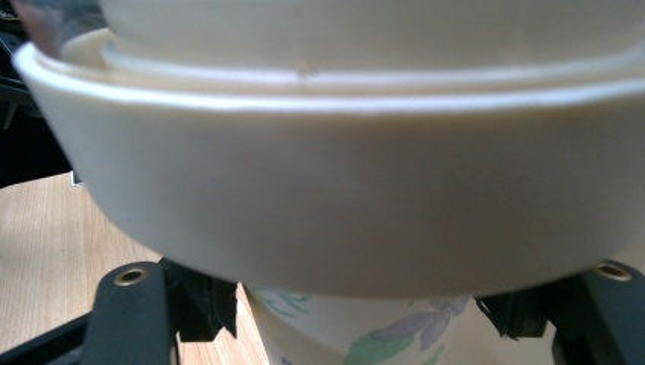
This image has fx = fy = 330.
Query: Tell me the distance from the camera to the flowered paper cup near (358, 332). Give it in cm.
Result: 7.3 cm.
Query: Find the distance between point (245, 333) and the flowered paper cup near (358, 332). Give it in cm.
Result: 15.9 cm.
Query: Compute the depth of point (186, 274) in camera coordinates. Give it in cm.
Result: 7.2 cm.
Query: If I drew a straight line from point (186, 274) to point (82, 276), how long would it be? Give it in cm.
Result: 23.8 cm.
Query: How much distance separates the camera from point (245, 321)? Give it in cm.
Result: 21.6 cm.
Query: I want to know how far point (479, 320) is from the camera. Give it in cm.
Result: 21.8 cm.
